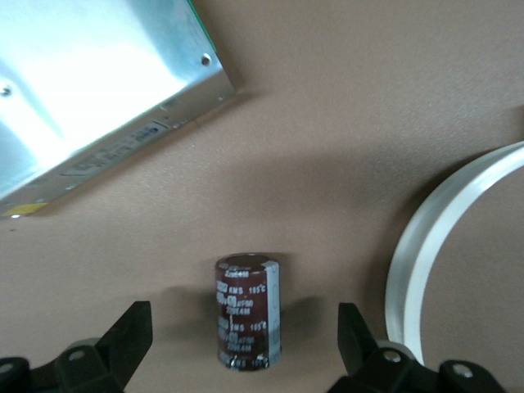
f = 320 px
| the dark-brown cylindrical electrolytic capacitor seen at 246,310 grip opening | 2.7 cm |
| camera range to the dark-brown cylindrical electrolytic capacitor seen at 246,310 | 13.7 cm |
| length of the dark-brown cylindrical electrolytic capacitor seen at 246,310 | 5.1 cm |
